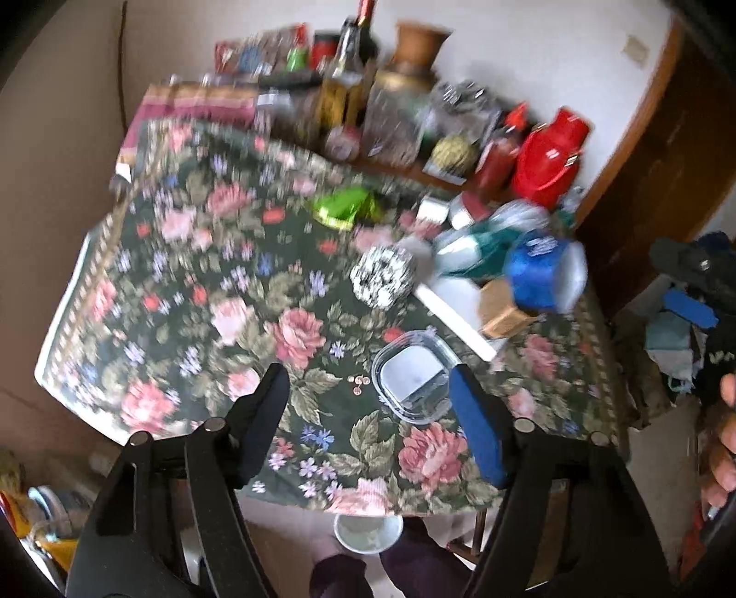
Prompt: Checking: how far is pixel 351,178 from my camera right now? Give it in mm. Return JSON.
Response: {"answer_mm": 343}

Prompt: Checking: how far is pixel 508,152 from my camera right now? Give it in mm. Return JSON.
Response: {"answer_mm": 379}

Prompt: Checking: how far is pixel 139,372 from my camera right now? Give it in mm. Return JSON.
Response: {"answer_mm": 197}

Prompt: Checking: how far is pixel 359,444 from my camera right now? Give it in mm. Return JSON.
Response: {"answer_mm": 202}

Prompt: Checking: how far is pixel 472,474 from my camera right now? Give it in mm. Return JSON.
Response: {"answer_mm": 195}

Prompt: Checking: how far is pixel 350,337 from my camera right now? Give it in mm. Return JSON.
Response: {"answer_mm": 253}

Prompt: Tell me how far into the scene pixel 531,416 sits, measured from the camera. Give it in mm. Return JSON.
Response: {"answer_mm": 228}

